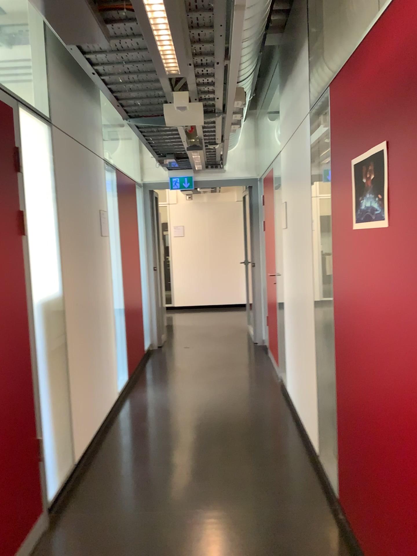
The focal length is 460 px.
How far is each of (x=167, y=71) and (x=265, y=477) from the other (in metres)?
2.30

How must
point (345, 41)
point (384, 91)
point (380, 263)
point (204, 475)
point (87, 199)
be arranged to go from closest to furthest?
1. point (384, 91)
2. point (380, 263)
3. point (345, 41)
4. point (204, 475)
5. point (87, 199)

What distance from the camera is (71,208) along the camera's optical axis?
10.1ft

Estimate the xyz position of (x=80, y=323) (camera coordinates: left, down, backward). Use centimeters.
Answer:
(86, 32, -311)

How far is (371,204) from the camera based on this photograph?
166 centimetres

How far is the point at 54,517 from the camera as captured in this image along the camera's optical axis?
2.44 meters

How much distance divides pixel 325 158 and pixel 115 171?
248 centimetres

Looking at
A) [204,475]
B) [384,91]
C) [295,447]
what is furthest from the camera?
[295,447]

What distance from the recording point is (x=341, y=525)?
2258 millimetres

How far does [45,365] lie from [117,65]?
158 cm

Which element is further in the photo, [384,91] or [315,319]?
[315,319]

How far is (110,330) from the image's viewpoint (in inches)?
158

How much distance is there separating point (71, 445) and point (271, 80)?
9.39 ft

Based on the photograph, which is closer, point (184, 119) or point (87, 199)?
point (184, 119)

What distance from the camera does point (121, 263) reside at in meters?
4.54

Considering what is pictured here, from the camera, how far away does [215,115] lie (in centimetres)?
337

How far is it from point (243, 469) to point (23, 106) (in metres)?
2.41

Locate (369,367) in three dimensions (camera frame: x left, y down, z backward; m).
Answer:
(-0.61, 0.34, -1.76)

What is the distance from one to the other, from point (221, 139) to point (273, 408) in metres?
2.51

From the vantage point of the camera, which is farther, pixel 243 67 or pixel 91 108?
pixel 91 108

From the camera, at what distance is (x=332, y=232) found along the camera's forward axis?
2.29 metres

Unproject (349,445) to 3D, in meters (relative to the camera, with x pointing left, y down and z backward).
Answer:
(-0.62, 0.75, -2.06)

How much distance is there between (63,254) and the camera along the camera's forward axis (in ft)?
9.25
